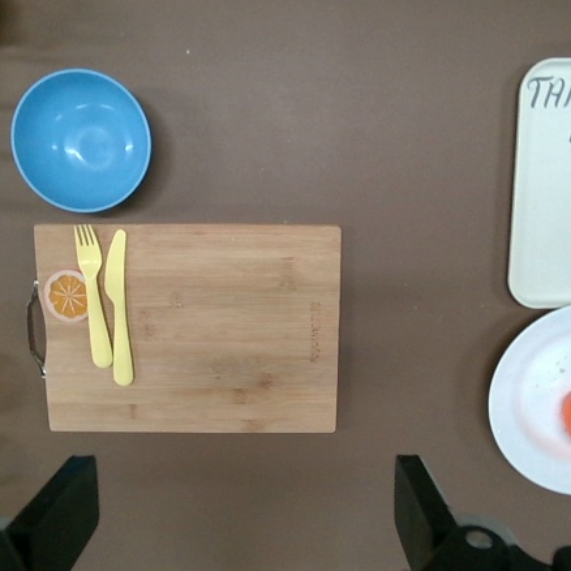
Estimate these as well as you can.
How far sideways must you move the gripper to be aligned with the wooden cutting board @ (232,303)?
The side-to-side move that centers the gripper on the wooden cutting board is 41 mm left.

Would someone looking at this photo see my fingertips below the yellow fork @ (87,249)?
Yes.

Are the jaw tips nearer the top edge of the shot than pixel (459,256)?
No.

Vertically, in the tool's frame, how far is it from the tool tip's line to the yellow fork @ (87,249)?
To bring the jaws onto the yellow fork vertically in the wrist view, the gripper should travel 57 mm up.

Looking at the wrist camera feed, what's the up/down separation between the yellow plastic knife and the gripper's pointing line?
In the wrist view, the vertical jog that puts the tool tip in line with the yellow plastic knife is 36 mm up.

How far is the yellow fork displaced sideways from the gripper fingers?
Relative to the jaws, the side-to-side position of the yellow fork is 194 mm left.

